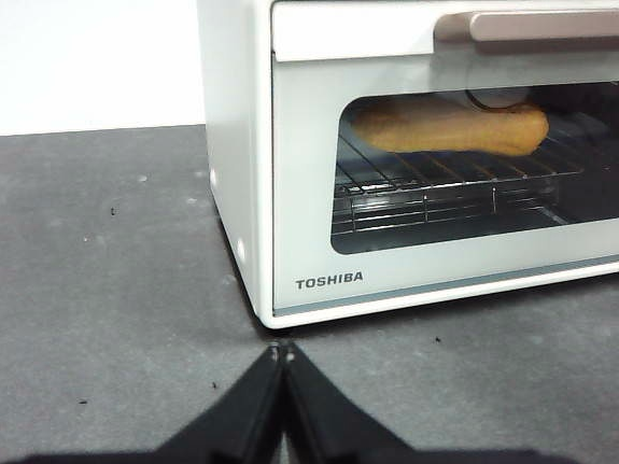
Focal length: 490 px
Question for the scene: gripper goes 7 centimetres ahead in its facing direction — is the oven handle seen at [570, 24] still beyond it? yes
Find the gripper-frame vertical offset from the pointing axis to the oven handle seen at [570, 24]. up by 9.3 centimetres
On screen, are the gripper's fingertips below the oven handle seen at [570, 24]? yes
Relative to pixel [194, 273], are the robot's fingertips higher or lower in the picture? lower
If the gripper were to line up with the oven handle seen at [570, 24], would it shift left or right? right
